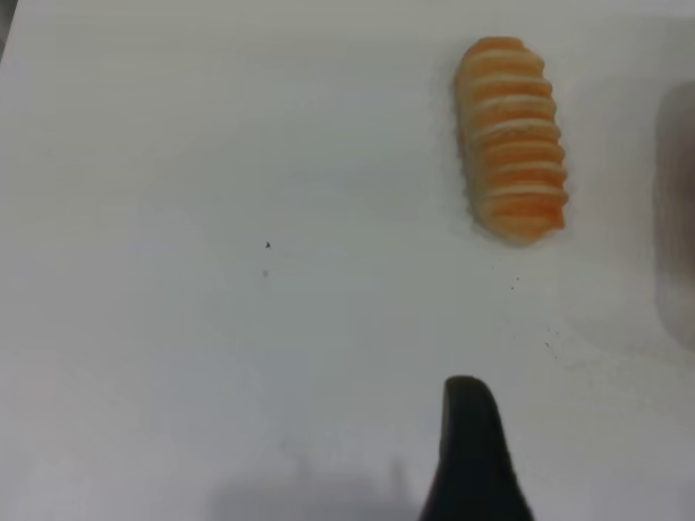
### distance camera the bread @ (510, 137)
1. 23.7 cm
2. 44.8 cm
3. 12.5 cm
2

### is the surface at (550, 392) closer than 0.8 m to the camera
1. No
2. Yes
2

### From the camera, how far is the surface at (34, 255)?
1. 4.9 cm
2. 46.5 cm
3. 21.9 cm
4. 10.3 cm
2

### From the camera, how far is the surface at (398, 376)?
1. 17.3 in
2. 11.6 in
1

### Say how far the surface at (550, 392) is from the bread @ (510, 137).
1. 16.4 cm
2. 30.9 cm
1

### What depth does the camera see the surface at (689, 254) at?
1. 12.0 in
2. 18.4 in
2

